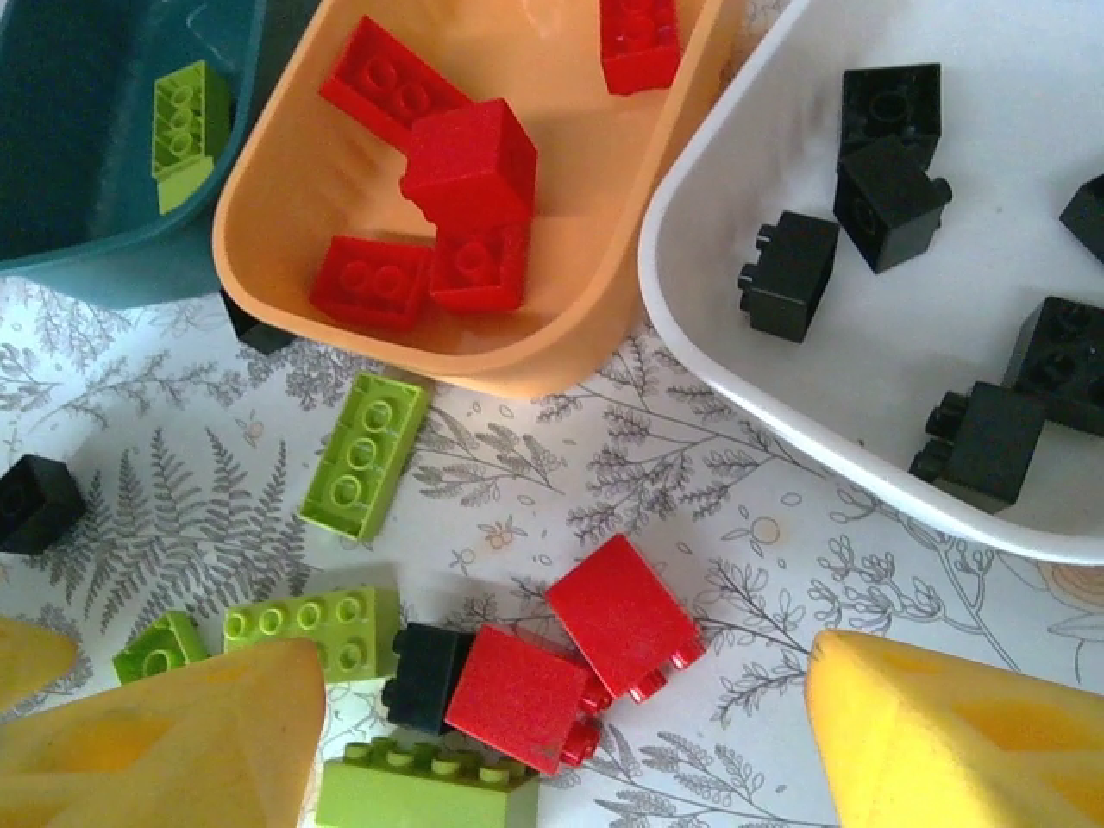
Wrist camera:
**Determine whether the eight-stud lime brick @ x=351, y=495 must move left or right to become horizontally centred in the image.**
right

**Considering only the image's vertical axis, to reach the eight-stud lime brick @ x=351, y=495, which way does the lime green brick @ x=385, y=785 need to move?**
up

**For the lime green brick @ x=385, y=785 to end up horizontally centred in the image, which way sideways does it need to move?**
right

